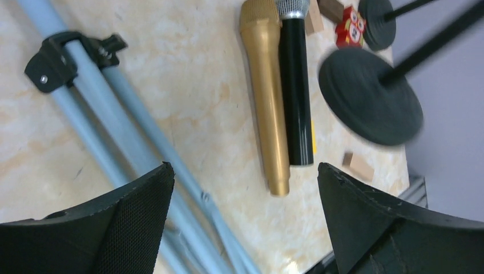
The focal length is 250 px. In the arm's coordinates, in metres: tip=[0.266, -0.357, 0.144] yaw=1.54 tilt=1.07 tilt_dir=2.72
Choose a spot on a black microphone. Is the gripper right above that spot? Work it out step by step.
Black microphone: pixel (294, 48)
Spot straight below the gripper: (174, 163)
Offset right in the image ≈ 0.132 m
Offset up in the image ≈ 0.140 m
Image right, in the arm's axes = (cos(yaw), sin(yaw)) = (cos(1.54), sin(1.54)) = (0.031, 1.000)
Image up, in the arm's axes = (-sin(yaw), cos(yaw)) = (-1.000, 0.031)
Move = offset right · image right + offset up · image up = 0.132 · (0.031, 1.000) + 0.140 · (-1.000, 0.031) = (-0.136, 0.136) m
Target = tip + move = (0.266, -0.357) + (-0.136, 0.136) = (0.130, -0.221) m
Distance to move = √((-0.136)² + 0.136²) = 0.192 m
Lined up (within 0.02 m)? 0.192 ≥ 0.02, so no
